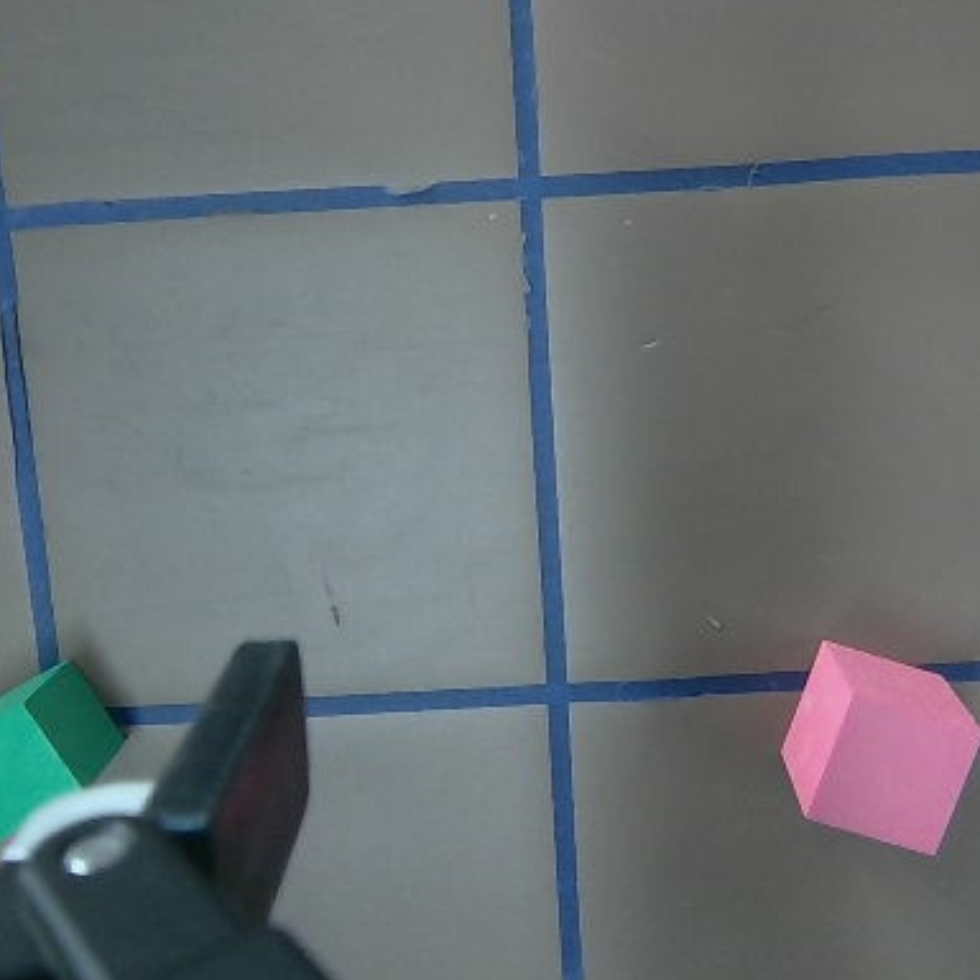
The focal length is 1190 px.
Input: I'm curious how wide the pink cube at (879, 746) is. Answer in mm. No need to be exact. Digits only.
Output: 81
Input: What's the camera depth reading for the pink cube at (879, 746), in mm? No need to be exact. Digits only.
Output: 496
